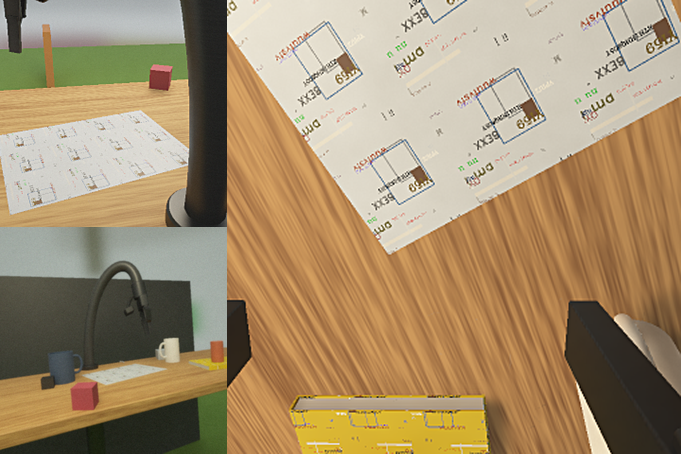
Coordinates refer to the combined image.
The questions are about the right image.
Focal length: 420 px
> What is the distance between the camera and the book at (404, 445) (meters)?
0.329 meters
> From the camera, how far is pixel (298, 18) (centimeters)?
22.8 centimeters
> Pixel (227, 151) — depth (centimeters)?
26.4 centimeters
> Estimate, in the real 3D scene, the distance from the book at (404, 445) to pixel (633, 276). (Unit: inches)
8.4 inches
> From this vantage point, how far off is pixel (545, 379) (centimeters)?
30.9 centimeters
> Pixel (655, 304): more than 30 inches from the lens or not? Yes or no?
No
